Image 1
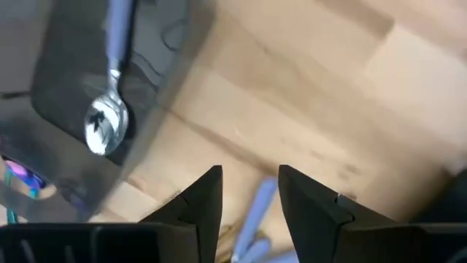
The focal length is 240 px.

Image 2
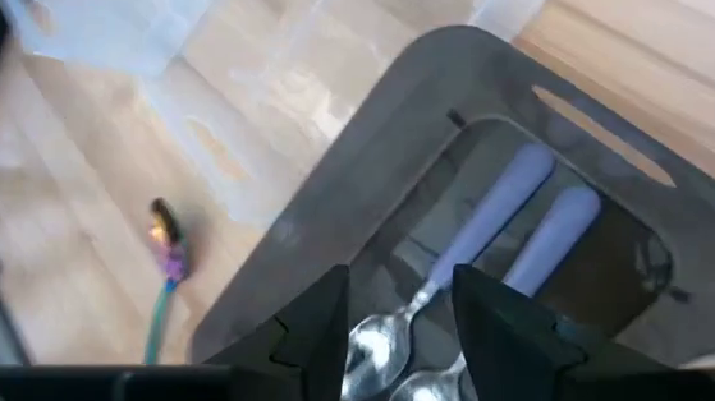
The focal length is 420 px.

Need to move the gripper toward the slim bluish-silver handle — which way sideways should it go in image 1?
Left.
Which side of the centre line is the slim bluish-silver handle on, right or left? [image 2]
Right.
